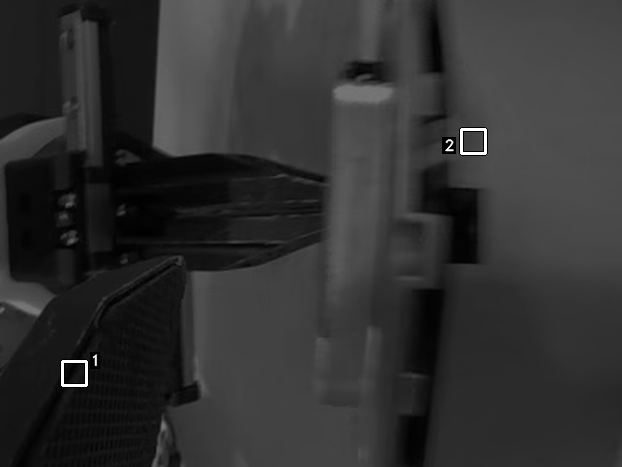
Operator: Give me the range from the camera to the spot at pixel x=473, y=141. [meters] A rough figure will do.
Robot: 0.08
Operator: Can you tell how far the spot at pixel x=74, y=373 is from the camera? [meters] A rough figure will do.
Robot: 0.07
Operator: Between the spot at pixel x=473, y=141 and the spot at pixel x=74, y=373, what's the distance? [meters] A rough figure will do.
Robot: 0.05
